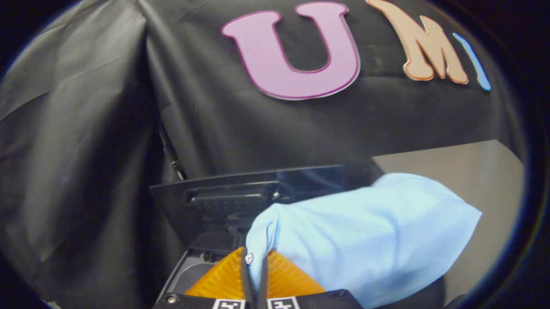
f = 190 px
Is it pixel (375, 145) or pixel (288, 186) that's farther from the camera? pixel (375, 145)
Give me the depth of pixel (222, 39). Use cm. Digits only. 36.0
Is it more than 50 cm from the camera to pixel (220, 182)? no
